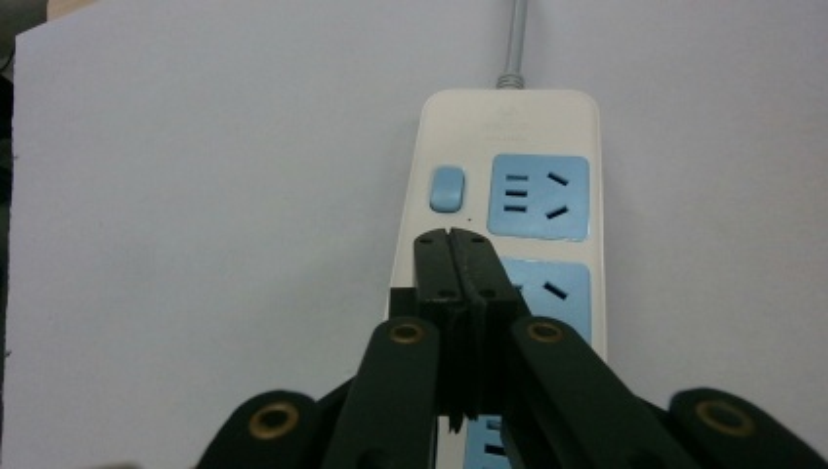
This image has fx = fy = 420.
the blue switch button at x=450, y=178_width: 1.1 centimetres
